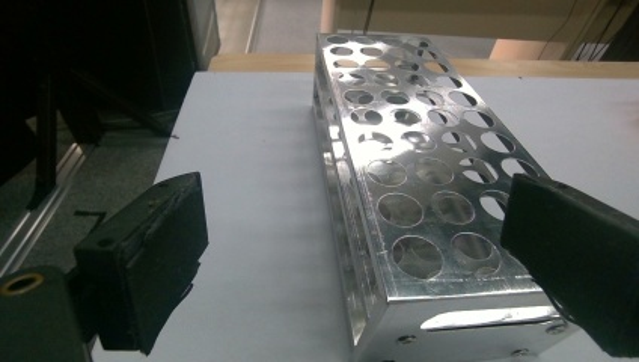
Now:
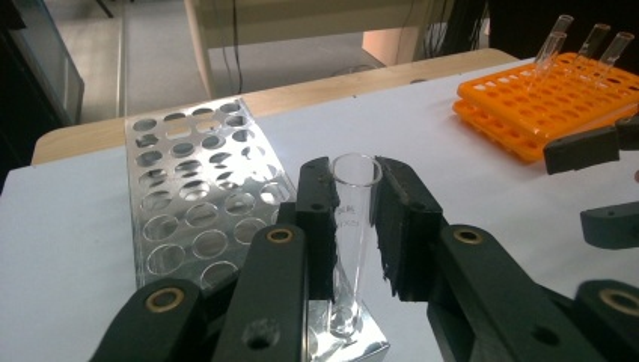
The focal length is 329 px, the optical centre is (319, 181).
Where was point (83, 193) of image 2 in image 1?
[253, 101]
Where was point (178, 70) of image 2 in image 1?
[300, 47]
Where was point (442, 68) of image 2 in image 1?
[624, 73]
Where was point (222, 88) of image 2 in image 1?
hidden
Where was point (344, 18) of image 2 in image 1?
[483, 21]
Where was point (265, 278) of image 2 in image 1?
on the gripper
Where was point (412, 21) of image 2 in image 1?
[561, 36]
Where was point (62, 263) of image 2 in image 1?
[235, 150]
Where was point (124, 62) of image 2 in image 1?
[255, 32]
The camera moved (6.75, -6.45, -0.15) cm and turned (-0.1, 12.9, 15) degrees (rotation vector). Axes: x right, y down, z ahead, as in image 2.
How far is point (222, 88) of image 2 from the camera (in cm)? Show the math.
Match in image 1: hidden, so can't triangulate
Depth by eye ≈ 170.3 cm
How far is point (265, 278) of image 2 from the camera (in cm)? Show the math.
Match in image 1: it moves with the camera, so can't triangulate
Depth by eye ≈ 6.1 cm
